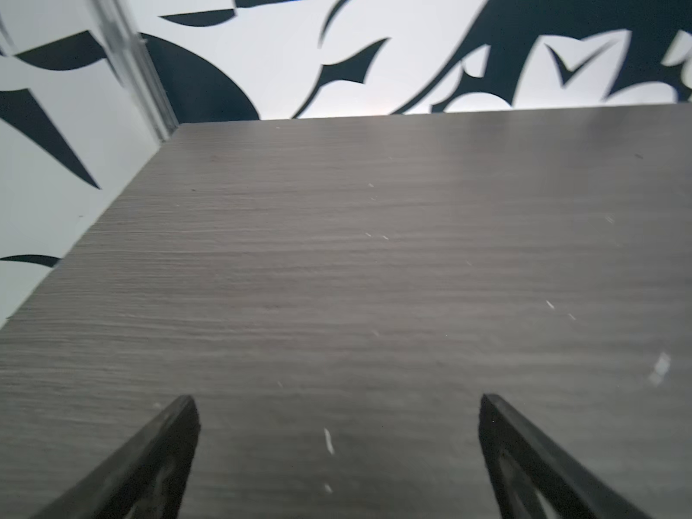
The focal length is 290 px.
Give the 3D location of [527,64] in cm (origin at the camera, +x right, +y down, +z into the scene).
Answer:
(24.8, -25.0, 39.8)

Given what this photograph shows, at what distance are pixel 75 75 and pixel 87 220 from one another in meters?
0.158

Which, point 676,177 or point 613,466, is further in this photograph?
point 676,177

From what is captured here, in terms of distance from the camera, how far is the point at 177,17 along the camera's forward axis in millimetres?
365

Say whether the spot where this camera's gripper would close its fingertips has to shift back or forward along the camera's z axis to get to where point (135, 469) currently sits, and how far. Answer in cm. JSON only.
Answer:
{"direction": "back", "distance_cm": 2.3}

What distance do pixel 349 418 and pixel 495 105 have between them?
18.02 inches

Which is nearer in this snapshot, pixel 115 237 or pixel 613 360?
pixel 613 360

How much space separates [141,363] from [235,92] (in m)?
0.388

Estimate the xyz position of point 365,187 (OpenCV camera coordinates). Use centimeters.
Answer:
(2.0, -7.0, 29.6)

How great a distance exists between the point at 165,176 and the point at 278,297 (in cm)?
22.8

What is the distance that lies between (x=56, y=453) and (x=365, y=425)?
0.165m

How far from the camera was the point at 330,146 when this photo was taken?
352 mm

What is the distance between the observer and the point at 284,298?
210 millimetres

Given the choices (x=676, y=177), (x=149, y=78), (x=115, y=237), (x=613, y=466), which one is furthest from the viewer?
(x=149, y=78)

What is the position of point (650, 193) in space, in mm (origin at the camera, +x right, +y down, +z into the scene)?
(272, -56, 269)

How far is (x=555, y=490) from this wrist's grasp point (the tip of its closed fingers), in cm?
5.8

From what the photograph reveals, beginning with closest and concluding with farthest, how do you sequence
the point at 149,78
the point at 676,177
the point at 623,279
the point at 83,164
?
1. the point at 623,279
2. the point at 676,177
3. the point at 83,164
4. the point at 149,78

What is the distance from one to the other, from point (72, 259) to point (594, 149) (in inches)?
20.74

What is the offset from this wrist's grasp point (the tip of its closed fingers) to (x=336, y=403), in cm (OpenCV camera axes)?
(-0.1, 2.7, 6.7)

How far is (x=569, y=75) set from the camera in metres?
0.405

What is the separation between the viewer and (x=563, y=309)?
19.6 centimetres

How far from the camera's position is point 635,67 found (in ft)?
1.307

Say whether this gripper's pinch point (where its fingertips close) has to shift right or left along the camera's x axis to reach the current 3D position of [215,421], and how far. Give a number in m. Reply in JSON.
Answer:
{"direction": "left", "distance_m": 0.067}

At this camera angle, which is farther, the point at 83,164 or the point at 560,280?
the point at 83,164

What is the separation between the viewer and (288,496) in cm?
13.8

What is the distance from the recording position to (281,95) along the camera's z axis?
0.428 m

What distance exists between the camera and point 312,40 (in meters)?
0.381
